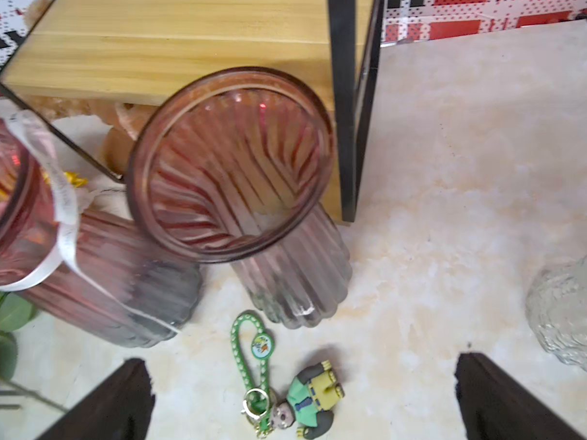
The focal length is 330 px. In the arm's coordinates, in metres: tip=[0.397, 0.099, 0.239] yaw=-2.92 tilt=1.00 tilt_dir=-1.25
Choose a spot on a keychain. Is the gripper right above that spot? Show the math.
Keychain: at (308, 401)
Where the gripper would land: (340, 394)
Offset right in the image ≈ -0.026 m
Offset up in the image ≈ -0.005 m
Image right, in the arm's axes = (cos(yaw), sin(yaw)) = (cos(-2.92), sin(-2.92)) = (-0.976, -0.220)
Image up, in the arm's axes = (-sin(yaw), cos(yaw)) = (0.220, -0.976)
Move = offset right × image right + offset up × image up = -0.026 × (-0.976, -0.220) + (-0.005) × (0.220, -0.976) = (0.024, 0.011) m
New position = tip + move = (0.397, 0.099) + (0.024, 0.011) = (0.421, 0.110) m
Length of the move = √(0.024² + 0.011²) = 0.026 m
Lined up (within 0.02 m)? 0.026 ≥ 0.02, so no
